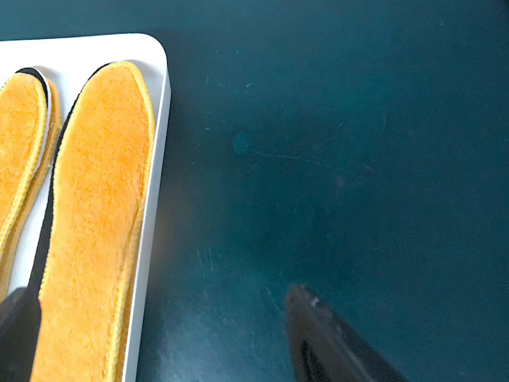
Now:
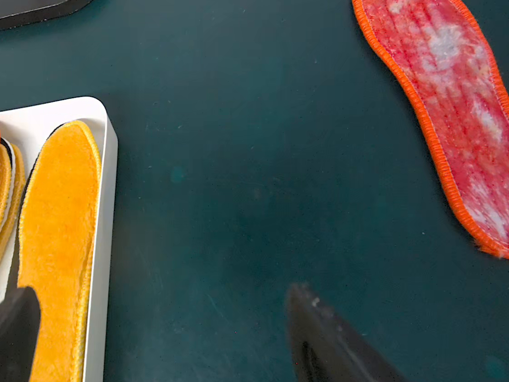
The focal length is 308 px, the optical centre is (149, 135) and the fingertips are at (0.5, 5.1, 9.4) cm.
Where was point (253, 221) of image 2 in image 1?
[333, 214]
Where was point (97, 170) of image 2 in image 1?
[150, 127]
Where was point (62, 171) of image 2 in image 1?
[106, 121]
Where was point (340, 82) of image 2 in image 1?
[472, 55]
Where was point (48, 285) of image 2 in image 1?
[85, 249]
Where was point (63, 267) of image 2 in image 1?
[103, 232]
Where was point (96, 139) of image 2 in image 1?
[148, 89]
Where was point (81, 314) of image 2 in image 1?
[121, 288]
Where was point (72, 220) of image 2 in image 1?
[117, 181]
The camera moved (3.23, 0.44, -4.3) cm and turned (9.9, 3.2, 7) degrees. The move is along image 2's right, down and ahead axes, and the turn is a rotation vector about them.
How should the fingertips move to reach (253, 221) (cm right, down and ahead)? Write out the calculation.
In image 1: (333, 214)
Lens distortion: small
With the camera's turn undone = (333, 214) rotated by (-9.9, -3.2, -7) degrees = (331, 247)
Parallax in x = 331 - 253 = 78 px
Pixels from centre = 331 - 149 = 182 px
Depth = (focal length * move right - pixels from centre * move ahead) / parallax = (308 * 3.23 - 182 * (-4.3)) / 78 = (994.84 - (-782.6)) / 78 = 1777.44 / 78 = 22.8 cm
Right of the camera: about 7.8 cm
Down from the camera: about 5.9 cm
Offset = (right, down, depth) - fingertips = (7.8, 5.9, 22.8) - (0.5, 5.1, 9.4) = (7.3, 0.8, 13.4) cm
Is that point where the fingertips would close? no
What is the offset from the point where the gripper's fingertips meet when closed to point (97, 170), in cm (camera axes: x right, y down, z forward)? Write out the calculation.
In image 1: (150, 127)
Lens distortion: small
With the camera's turn undone = (150, 127) rotated by (-9.9, -3.2, -7) degrees = (135, 181)
Parallax in x = 135 - 97 = 38 px
Pixels from centre = 135 - 149 = -14 px
Depth = (focal length * move right - pixels from centre * move ahead) / parallax = (308 * 3.23 - (-14) * (-4.3)) / 38 = (994.84 - 60.2) / 38 = 934.64 / 38 = 24.6 cm
Right of the camera: about -4.1 cm
Down from the camera: about 2.6 cm
Offset = (right, down, depth) - fingertips = (-4.1, 2.6, 24.6) - (0.5, 5.1, 9.4) = (-4.6, -2.5, 15.2) cm
Is that point where the fingertips would close? no
